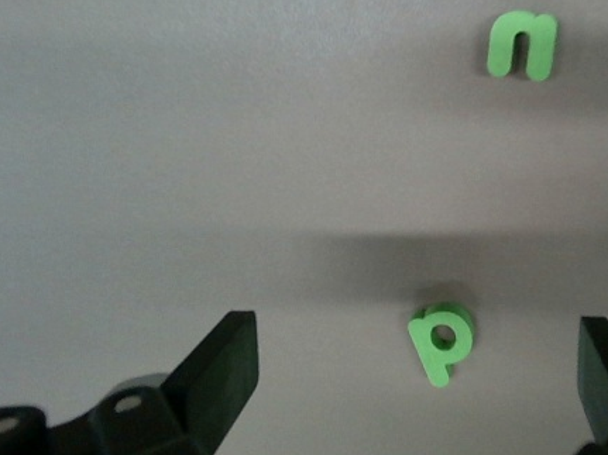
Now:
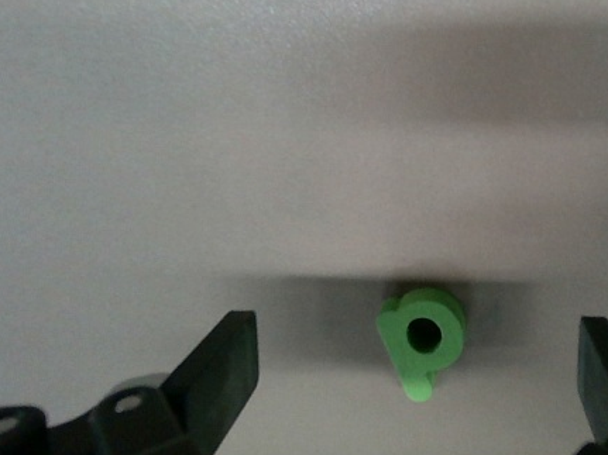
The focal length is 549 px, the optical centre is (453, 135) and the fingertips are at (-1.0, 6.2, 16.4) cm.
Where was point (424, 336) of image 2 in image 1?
[443, 338]
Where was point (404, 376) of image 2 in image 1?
[427, 367]
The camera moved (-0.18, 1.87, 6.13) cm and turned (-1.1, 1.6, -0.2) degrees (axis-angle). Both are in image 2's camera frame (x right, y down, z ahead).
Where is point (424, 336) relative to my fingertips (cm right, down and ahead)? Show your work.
Match in image 1: (443, 338)
Lens distortion: small, but the parallax is too slight for a reliable depth
Depth by eye ≈ 16.8 cm
Right of the camera = (x − centre x) × depth ÷ focal length = (424 − 453) × 16.8 ÷ 549 = -0.9 cm
Down from the camera = (y − centre y) × depth ÷ focal length = (336 − 135) × 16.8 ÷ 549 = 6.2 cm
From the fingertips = (right, down, depth) − fingertips = (-0.9, 6.2, 16.8) − (-1.0, 6.2, 16.4) = (0.1, 0.0, 0.4) cm
If I closed now, would that point be between the fingertips? yes
